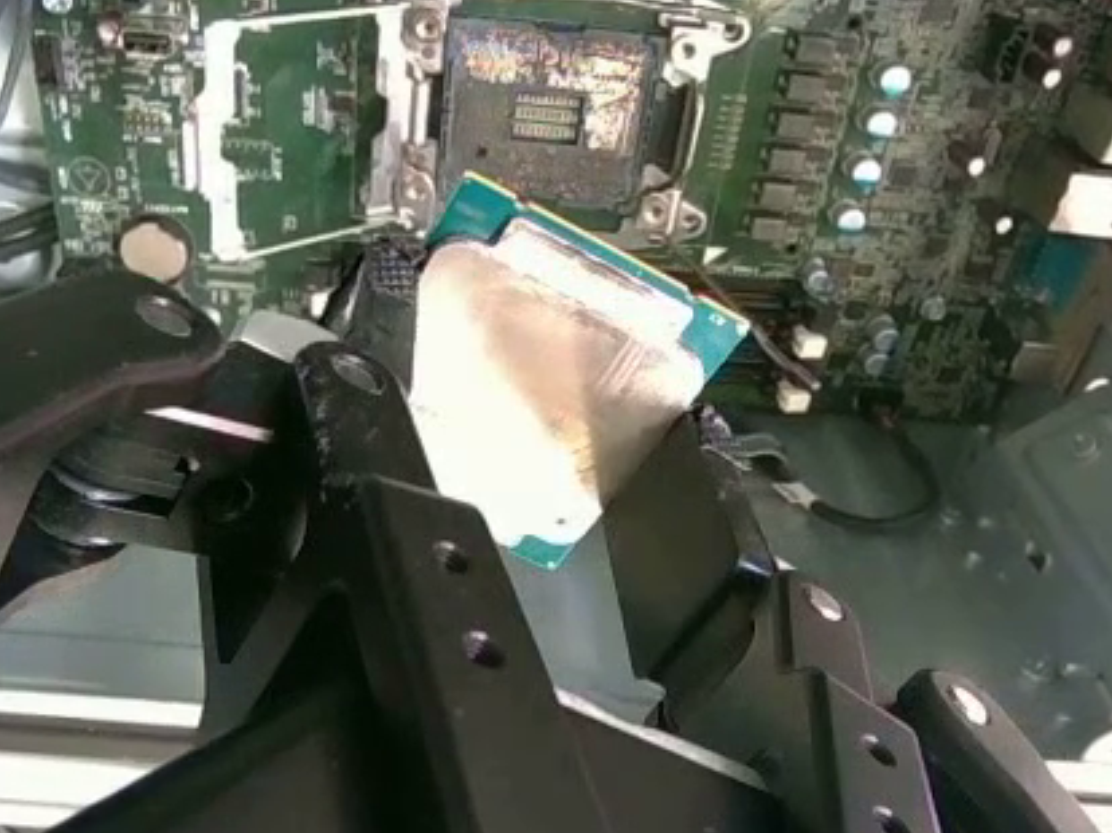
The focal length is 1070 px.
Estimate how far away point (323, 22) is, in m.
0.286
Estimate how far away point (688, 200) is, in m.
0.313
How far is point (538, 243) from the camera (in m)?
0.134
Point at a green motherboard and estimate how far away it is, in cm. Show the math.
Location: (780, 47)
Edge pixels: (47, 111), (1062, 111)
Size in the image = 1062 − 47 = 1015 px
True size ≈ 28.5 cm
Distance = focal length × true size / size in the image = 1070 × 28.5 / 1015 = 30.0 cm
